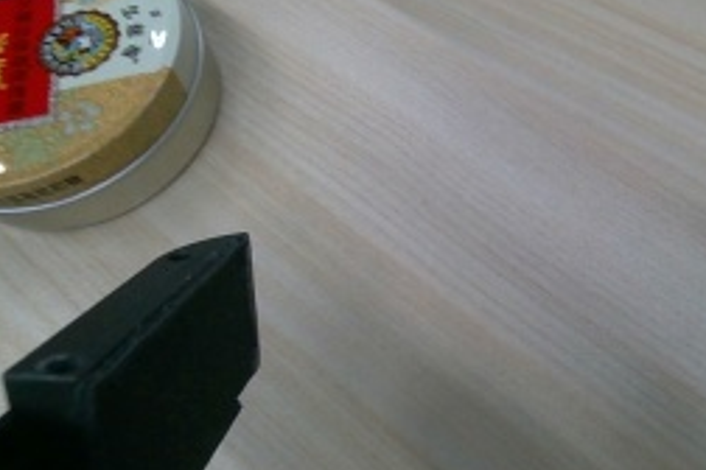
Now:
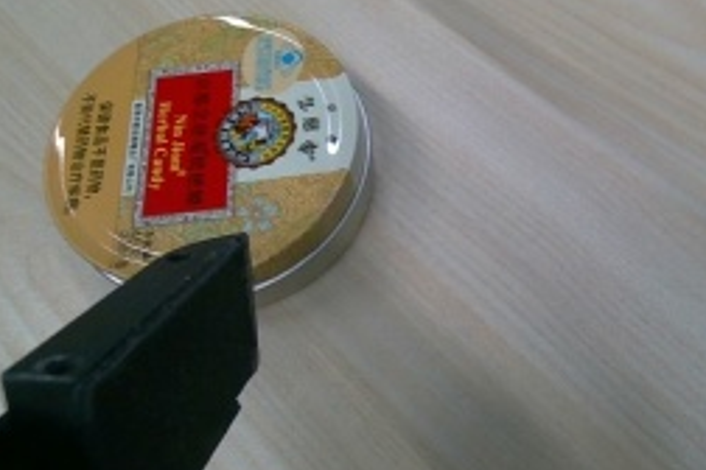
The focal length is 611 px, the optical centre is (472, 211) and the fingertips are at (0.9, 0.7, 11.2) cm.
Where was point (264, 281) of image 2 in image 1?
[97, 183]
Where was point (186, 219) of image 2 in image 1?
[6, 128]
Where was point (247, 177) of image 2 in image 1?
[70, 84]
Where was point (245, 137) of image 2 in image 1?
[68, 48]
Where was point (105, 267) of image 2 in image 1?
out of view
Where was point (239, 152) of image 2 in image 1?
[62, 62]
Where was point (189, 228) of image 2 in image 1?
[9, 136]
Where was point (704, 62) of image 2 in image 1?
out of view
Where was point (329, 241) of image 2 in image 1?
[162, 142]
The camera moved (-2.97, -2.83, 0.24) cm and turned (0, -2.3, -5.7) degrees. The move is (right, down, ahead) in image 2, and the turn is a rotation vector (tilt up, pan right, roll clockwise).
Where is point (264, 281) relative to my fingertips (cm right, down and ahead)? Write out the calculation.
Same point in image 1: (97, 183)
Lens distortion: small
Without the rotation = (97, 183) rotated by (0, 2.3, 5.7) degrees = (134, 149)
Disparity in y = 149 - 281 = -132 px
Pixels from centre = 149 - 211 = -62 px
Depth = (focal length * move down - pixels from centre * move ahead) / disparity = (611 * (-2.83) - (-62) * 0.24) / (-132) = (-1729.13 - (-14.88)) / (-132) = -1714.25 / (-132) = 13.0 cm
Right of the camera = (x - centre x) * depth / focal length = (264 - 472) * 13.0 / 611 = -4.4 cm
Down from the camera = (y - centre y) * depth / focal length = (281 - 211) * 13.0 / 611 = 1.5 cm
From the fingertips = (right, down, depth) - fingertips = (-4.4, 1.5, 13.0) - (0.9, 0.7, 11.2) = (-5.3, 0.8, 1.8) cm
Would the fingertips close on that exact spot? no
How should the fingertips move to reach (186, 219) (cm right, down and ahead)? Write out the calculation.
Same point in image 1: (6, 128)
Lens distortion: small
Without the rotation = (6, 128) rotated by (0, 2.3, 5.7) degrees = (54, 87)
Disparity in x = 54 - 186 = -132 px
Pixels from centre = 54 - 472 = -418 px
Depth = (focal length * move right - pixels from centre * move ahead) / disparity = (611 * (-2.97) - (-418) * 0.24) / (-132) = (-1814.67 - (-100.32)) / (-132) = -1714.35 / (-132) = 13.0 cm
Right of the camera = (x - centre x) * depth / focal length = (186 - 472) * 13.0 / 611 = -6.1 cm
Down from the camera = (y - centre y) * depth / focal length = (219 - 211) * 13.0 / 611 = 0.2 cm
From the fingertips = (right, down, depth) - fingertips = (-6.1, 0.2, 13.0) - (0.9, 0.7, 11.2) = (-7.0, -0.5, 1.8) cm
Would the fingertips close on that exact spot? no
